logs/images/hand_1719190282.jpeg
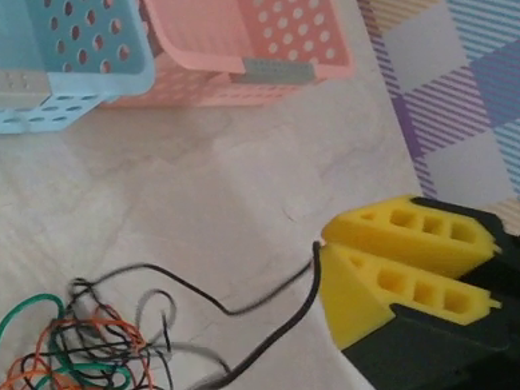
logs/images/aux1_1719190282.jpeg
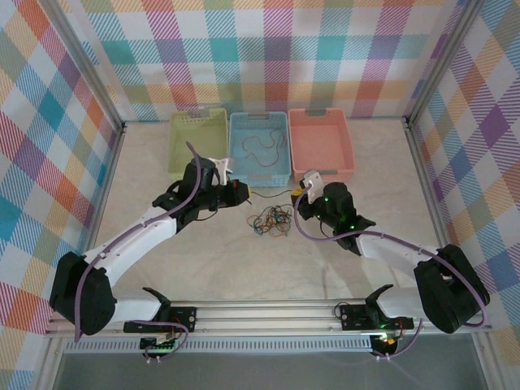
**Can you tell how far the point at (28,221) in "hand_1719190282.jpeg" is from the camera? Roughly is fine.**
11 inches

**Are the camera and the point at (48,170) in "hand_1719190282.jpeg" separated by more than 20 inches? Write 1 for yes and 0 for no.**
0

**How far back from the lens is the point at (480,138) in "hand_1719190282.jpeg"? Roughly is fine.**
28 inches

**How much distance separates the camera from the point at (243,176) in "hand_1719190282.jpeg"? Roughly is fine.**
17 inches

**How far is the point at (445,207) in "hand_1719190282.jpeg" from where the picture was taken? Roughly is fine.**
9 inches

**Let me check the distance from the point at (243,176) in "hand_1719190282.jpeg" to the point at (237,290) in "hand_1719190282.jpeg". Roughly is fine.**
4 inches

